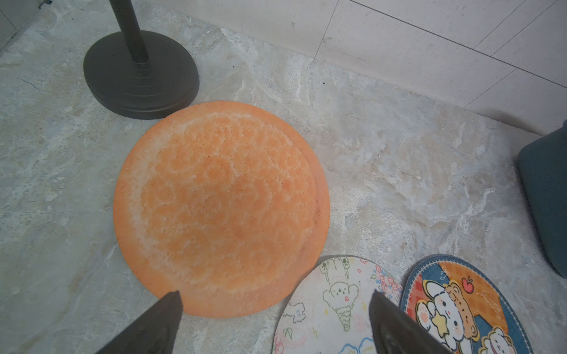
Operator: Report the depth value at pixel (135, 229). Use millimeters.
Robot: 168 mm.
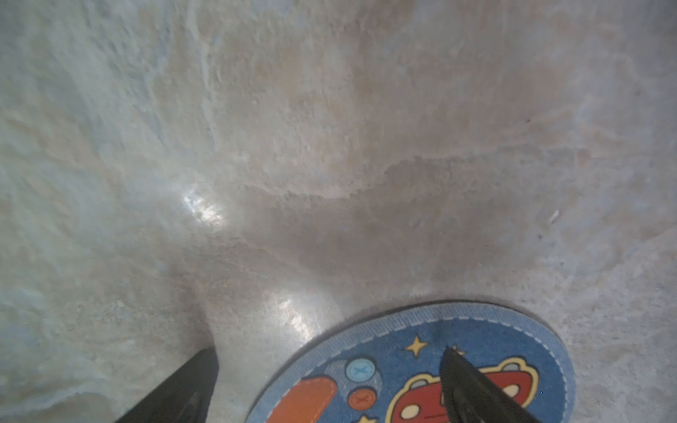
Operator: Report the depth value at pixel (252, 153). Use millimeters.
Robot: 73 mm.
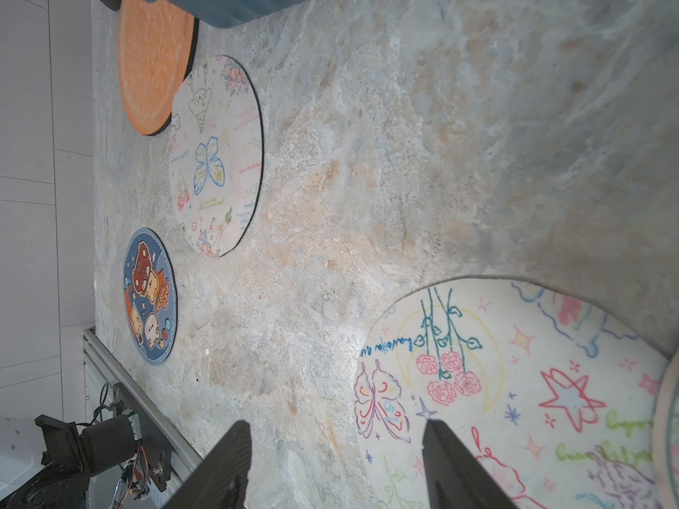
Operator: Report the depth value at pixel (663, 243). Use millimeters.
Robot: 114 mm.
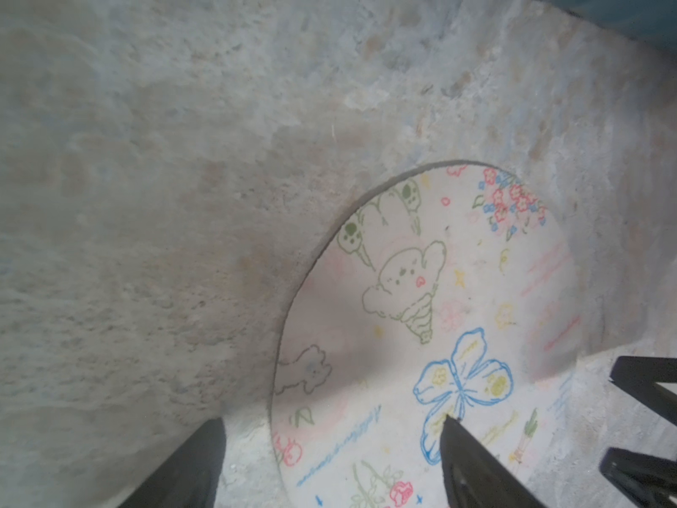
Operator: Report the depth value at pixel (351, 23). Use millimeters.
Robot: 89 mm.
